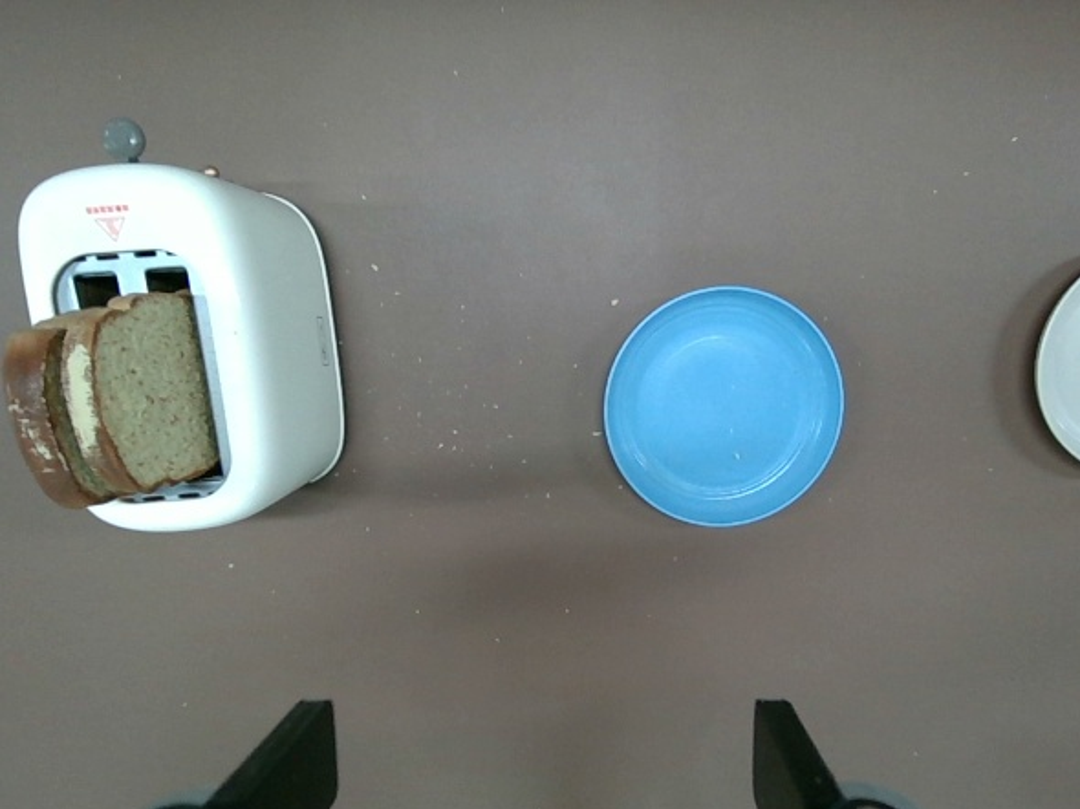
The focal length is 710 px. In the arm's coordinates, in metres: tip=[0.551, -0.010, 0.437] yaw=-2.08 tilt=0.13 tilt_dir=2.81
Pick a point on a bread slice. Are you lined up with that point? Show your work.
Bread slice: at (132, 374)
Where the gripper would land: (567, 409)
Offset right in the picture ≈ -0.231 m
Offset up in the picture ≈ 0.057 m
Picture right, in the arm's axes = (cos(yaw), sin(yaw)) = (cos(-2.08), sin(-2.08)) = (-0.487, -0.873)
Picture up, in the arm's axes = (-sin(yaw), cos(yaw)) = (0.873, -0.487)
Move = offset right × picture right + offset up × picture up = -0.231 × (-0.487, -0.873) + 0.057 × (0.873, -0.487) = (0.162, 0.174) m
Goal = tip + move = (0.551, -0.010) + (0.162, 0.174) = (0.713, 0.164) m
Length of the move = √(0.162² + 0.174²) = 0.238 m
Lined up (within 0.02 m)? 0.238 ≥ 0.02, so no
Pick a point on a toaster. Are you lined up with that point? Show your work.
Toaster: at (132, 227)
Where the gripper would land: (567, 409)
Offset right in the picture ≈ -0.247 m
Offset up in the picture ≈ 0.138 m
Picture right, in the arm's axes = (cos(yaw), sin(yaw)) = (cos(-2.08), sin(-2.08)) = (-0.487, -0.873)
Picture up, in the arm's axes = (-sin(yaw), cos(yaw)) = (0.873, -0.487)
Move = offset right × picture right + offset up × picture up = -0.247 × (-0.487, -0.873) + 0.138 × (0.873, -0.487) = (0.241, 0.148) m
Goal = tip + move = (0.551, -0.010) + (0.241, 0.148) = (0.792, 0.138) m
Length of the move = √(0.241² + 0.148²) = 0.283 m
Lined up (within 0.02 m)? 0.283 ≥ 0.02, so no
